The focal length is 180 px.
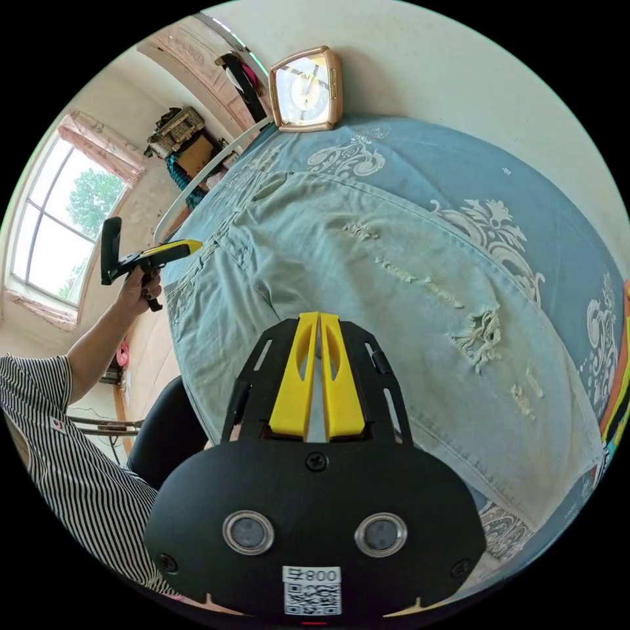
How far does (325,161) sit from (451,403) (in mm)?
562

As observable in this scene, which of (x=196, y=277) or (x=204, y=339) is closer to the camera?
(x=204, y=339)

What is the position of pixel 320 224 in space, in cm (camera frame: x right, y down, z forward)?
(0.5, -16.7, 29.7)

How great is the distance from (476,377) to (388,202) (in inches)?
11.89

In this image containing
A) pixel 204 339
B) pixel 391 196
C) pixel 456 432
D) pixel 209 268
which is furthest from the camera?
pixel 209 268

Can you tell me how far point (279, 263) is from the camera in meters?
0.30

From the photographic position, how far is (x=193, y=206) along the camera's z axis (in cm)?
171.1

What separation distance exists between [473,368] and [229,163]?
2186 millimetres

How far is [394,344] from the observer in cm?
21.6

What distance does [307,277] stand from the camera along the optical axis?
279mm

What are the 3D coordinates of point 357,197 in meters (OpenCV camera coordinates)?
(0.076, -0.230, 0.297)

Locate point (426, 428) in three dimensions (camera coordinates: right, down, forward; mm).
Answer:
(131, 130, 175)

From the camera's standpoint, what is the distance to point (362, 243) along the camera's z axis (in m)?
0.27

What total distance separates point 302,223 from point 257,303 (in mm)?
169

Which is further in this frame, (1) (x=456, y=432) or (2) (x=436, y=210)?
(2) (x=436, y=210)

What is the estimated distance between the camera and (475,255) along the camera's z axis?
0.20 metres

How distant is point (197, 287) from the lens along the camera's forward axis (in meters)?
0.39

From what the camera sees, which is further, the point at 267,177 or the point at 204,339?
the point at 267,177

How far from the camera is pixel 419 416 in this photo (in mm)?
183

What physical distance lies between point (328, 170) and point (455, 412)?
523 millimetres

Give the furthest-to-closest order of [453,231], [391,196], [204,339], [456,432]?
[204,339], [391,196], [453,231], [456,432]

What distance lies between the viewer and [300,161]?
409mm

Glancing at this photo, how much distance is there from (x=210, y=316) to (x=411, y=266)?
0.37 metres
